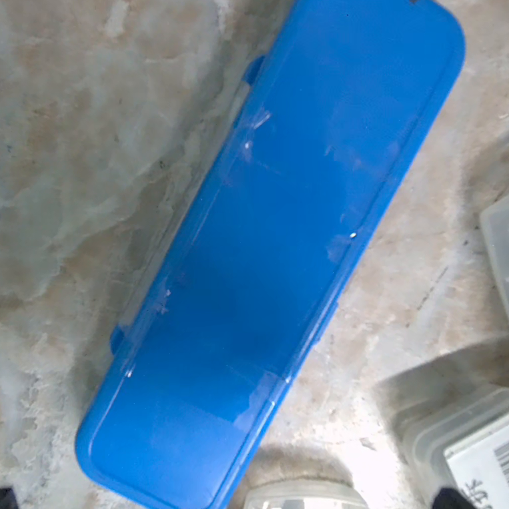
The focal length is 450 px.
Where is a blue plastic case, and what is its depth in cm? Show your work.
Position in the image: (271, 235)
Opposite edges: (193, 199), (349, 280)
Span in the image = √((349 - 193)² + (280 - 199)²) = 176 px
Actual span ≈ 5.3 cm
Depth = focal length × actual span / span in the image = 450 × 5.3 / 176 = 13.6 cm
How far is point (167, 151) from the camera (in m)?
0.142
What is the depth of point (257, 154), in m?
0.133
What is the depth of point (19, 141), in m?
0.139
